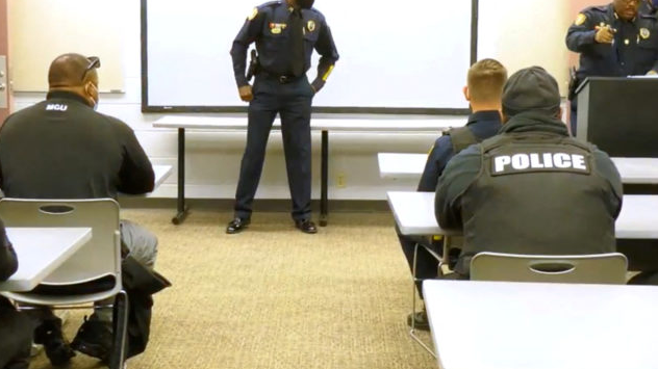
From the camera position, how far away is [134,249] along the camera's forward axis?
12.2 ft

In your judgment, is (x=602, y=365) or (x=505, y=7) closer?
(x=602, y=365)

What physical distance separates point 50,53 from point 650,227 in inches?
201

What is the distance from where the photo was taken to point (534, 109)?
2.82 m

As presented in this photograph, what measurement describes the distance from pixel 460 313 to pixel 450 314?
0.02m

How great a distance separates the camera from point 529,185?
2.68 meters

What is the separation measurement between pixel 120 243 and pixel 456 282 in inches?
60.5

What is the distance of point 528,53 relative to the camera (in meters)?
6.92

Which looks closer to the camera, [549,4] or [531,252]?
[531,252]

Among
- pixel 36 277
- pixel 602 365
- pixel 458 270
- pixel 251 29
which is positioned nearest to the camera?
pixel 602 365

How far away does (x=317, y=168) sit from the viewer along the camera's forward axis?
7.09 m

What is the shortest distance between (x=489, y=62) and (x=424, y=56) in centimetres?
336

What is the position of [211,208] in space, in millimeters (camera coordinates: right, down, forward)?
(-887, 181, 7205)

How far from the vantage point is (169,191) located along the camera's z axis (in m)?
7.19

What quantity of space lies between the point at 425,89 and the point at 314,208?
120 centimetres

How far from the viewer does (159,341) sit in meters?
4.07

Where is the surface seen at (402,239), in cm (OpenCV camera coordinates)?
(32, 24, 412)

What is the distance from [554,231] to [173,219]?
14.6 ft

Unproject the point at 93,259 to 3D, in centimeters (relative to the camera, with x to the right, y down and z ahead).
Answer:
(-80, 25, 322)

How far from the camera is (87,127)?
3.40 m

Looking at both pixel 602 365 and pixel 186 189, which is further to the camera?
pixel 186 189

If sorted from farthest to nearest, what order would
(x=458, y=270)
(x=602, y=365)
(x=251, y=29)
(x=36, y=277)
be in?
(x=251, y=29) > (x=458, y=270) > (x=36, y=277) > (x=602, y=365)

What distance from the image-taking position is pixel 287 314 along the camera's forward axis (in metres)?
4.49
